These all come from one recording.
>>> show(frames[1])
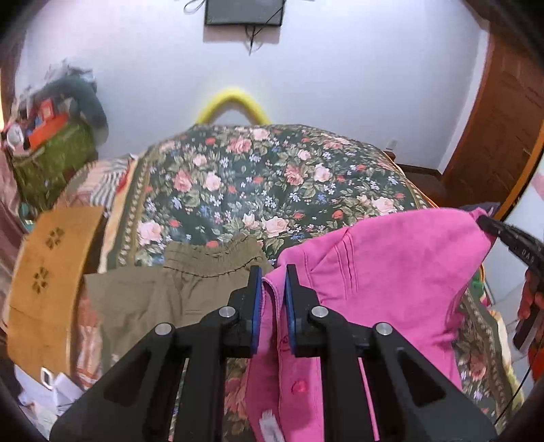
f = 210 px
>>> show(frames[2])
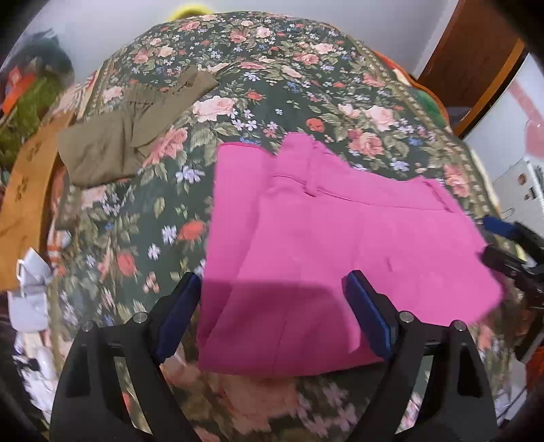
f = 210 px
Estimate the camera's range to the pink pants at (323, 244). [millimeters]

Close to 125 mm.

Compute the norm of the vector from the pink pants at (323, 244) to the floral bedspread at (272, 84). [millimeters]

Roughly 243 mm.

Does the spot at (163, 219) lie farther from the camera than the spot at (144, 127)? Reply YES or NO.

NO.

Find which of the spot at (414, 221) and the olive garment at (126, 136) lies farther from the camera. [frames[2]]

I think the olive garment at (126, 136).

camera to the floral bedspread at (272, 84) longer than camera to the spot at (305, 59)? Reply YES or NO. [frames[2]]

NO.

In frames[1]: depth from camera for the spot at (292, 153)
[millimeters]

Looks like 519 mm.

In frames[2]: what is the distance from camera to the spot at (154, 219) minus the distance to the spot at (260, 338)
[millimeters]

by 66 mm

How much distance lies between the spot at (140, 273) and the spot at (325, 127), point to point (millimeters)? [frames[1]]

roughly 1380 mm

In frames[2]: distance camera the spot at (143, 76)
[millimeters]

Estimated at 330 mm.

